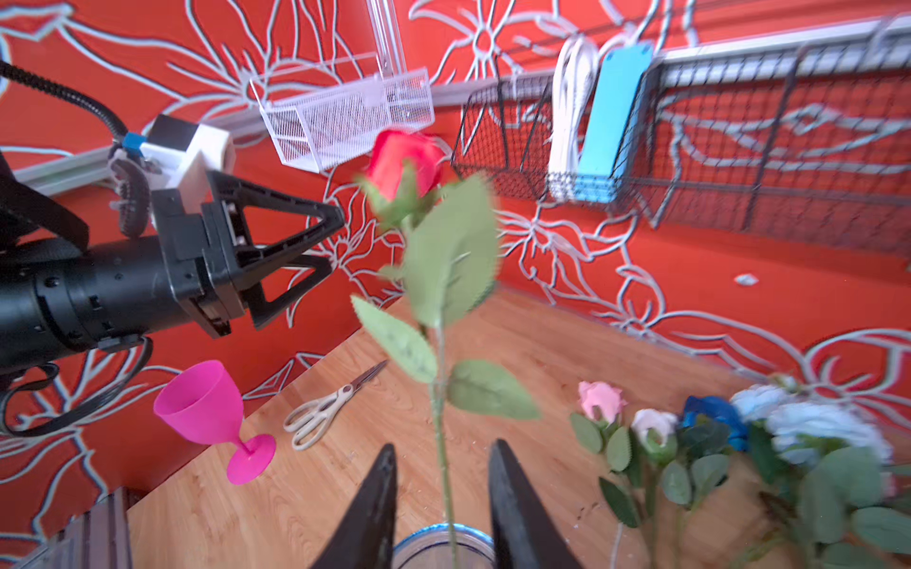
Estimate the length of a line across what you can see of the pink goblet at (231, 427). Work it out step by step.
Actual size ≈ 18.5 cm
Opposite edges: (175, 377), (270, 462)
Apparent size = sqrt((270 - 175)^2 + (462 - 377)^2) = 127 px
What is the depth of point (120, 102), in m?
0.42
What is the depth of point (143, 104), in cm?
43.1
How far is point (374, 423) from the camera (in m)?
0.52
